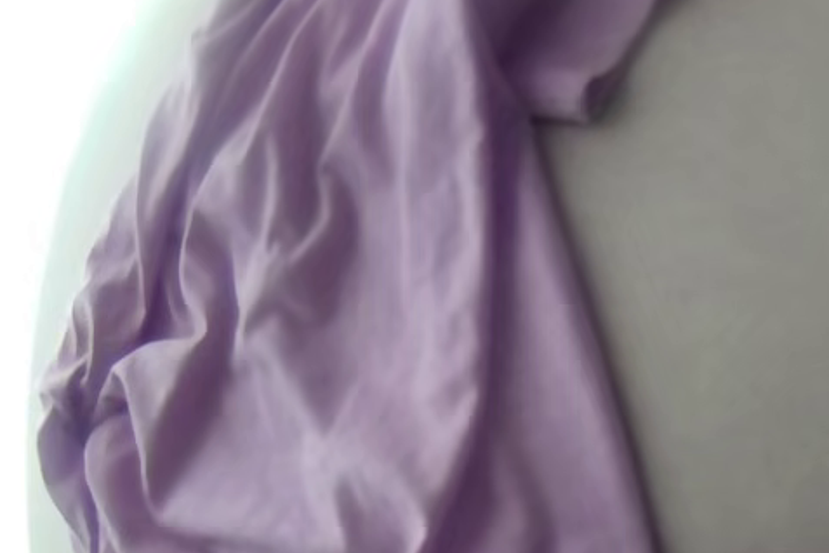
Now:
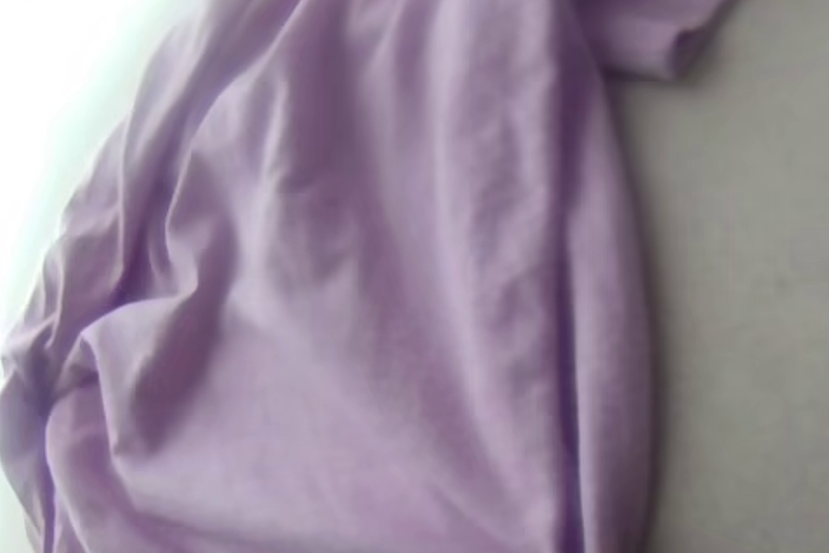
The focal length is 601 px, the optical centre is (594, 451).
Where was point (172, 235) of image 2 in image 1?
[185, 283]
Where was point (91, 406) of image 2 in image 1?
[123, 433]
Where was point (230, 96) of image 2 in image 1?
[225, 162]
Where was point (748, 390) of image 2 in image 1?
[655, 391]
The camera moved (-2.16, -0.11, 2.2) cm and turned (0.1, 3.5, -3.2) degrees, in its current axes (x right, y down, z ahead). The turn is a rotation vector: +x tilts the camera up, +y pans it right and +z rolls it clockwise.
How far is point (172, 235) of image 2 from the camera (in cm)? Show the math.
In image 1: (185, 283)
Lens distortion: too large to triangulate
Depth by eye ≈ 14.8 cm
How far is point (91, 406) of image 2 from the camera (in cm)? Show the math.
In image 1: (123, 433)
Lens distortion: too large to triangulate
Depth by eye ≈ 16.6 cm
